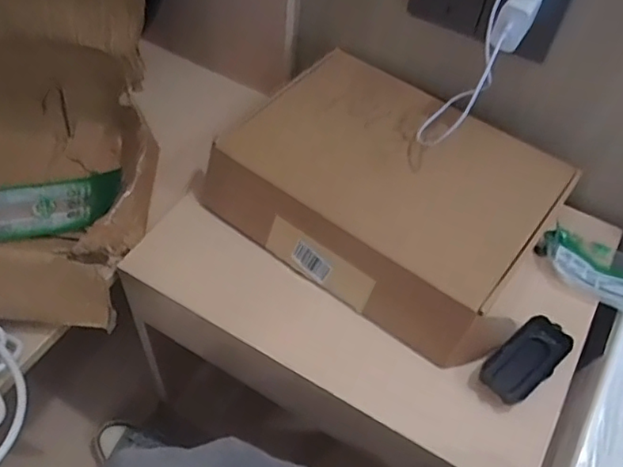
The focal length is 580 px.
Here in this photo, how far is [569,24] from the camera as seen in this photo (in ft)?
2.04

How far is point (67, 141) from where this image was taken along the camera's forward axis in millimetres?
757

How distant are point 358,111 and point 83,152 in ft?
1.17

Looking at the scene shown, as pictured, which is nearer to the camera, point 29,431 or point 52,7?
point 52,7

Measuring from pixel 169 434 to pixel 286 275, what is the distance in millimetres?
482

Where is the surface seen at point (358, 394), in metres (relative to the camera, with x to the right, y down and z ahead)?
(0.049, 0.166, 0.591)

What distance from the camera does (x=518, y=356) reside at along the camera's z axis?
623 mm

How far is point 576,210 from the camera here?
75.7 cm

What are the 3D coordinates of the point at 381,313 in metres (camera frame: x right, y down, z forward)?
(0.076, 0.087, 0.629)

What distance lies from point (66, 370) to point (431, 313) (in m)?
0.64

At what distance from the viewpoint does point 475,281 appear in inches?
26.24

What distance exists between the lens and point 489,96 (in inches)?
27.83

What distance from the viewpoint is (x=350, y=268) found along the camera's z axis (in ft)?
2.07

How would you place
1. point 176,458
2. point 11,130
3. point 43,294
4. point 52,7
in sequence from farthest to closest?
point 11,130, point 52,7, point 43,294, point 176,458

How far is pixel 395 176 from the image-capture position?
0.68m

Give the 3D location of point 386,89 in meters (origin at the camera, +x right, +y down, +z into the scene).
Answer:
(0.092, -0.177, 0.728)

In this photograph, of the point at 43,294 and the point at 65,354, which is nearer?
the point at 43,294

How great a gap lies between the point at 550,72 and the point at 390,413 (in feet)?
1.37

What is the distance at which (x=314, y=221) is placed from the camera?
2.066 feet

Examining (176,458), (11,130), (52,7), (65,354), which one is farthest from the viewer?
(65,354)

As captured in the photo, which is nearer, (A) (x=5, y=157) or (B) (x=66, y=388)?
(A) (x=5, y=157)

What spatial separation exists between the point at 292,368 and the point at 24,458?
59.9 cm

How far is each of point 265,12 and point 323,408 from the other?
0.52 metres
